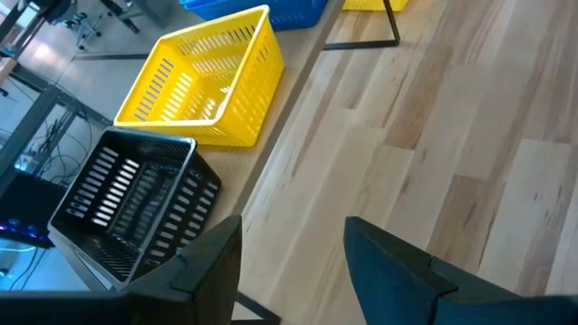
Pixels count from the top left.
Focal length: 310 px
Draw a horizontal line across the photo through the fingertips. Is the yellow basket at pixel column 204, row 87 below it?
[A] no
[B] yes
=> A
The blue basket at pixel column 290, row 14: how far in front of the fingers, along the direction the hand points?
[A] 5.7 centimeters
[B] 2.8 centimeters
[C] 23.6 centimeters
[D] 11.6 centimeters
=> C
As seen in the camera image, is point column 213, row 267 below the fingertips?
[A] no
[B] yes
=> B
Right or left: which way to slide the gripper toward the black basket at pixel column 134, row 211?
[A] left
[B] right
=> A
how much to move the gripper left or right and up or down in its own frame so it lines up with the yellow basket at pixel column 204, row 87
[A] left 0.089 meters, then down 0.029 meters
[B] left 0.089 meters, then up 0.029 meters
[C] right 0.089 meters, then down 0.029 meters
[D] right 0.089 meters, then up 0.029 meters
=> B
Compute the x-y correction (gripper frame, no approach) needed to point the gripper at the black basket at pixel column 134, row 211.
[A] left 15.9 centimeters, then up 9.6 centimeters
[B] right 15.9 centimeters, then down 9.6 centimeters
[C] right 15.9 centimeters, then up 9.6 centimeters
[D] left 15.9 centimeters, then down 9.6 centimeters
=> D
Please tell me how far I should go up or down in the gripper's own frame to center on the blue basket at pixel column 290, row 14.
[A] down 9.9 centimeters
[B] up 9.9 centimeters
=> B
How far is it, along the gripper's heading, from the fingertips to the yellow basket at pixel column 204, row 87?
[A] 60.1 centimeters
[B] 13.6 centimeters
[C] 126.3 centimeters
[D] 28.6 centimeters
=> D
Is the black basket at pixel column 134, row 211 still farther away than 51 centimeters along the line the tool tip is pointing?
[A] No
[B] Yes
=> A
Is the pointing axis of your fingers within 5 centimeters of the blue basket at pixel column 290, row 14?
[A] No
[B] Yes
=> A
